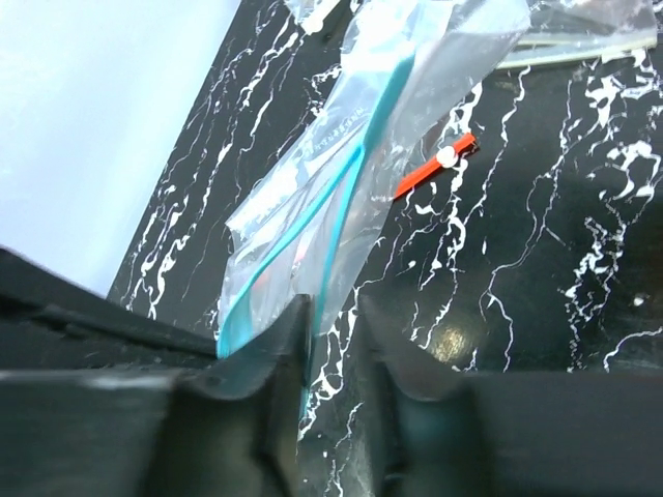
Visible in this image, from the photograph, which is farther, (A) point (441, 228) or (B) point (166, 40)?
(B) point (166, 40)

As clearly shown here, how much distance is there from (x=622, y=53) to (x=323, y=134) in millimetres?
258

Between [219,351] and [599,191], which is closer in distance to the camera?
[219,351]

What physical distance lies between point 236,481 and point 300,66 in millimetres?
488

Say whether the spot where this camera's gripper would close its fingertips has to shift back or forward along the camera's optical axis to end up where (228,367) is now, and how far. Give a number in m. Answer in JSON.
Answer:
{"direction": "back", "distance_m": 0.066}

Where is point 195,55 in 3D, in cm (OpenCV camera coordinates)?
(-20.7, -29.1, 59.2)

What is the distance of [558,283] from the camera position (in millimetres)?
279

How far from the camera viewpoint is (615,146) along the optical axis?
281mm

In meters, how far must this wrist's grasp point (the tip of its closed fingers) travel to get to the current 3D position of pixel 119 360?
0.070

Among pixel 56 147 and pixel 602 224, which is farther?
pixel 56 147

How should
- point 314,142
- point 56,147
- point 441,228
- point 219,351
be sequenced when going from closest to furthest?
point 219,351 < point 441,228 < point 314,142 < point 56,147

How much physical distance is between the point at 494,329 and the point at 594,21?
0.242m

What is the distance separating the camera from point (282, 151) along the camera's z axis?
0.456m

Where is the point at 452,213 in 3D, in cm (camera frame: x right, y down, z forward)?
(9.6, -3.2, 33.3)

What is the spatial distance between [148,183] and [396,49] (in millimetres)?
400

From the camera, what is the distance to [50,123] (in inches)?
19.57

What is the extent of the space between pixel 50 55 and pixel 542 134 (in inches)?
21.36

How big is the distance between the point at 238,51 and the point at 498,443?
611 millimetres

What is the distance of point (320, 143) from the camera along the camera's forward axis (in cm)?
42.4

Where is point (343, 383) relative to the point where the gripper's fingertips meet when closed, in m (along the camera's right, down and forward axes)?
(0.008, 0.092, 0.198)

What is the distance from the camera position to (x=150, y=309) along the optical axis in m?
0.511

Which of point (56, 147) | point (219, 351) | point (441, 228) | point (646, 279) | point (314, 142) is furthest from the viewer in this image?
point (56, 147)

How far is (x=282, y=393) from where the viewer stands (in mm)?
75

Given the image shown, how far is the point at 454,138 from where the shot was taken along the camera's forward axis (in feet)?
1.141

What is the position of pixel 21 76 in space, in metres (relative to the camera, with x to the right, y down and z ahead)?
(-0.362, -0.204, 0.462)

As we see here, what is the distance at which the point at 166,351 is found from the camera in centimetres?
12.3

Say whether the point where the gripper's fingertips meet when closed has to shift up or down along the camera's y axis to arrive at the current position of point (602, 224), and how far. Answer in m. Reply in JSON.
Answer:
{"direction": "up", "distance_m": 0.039}
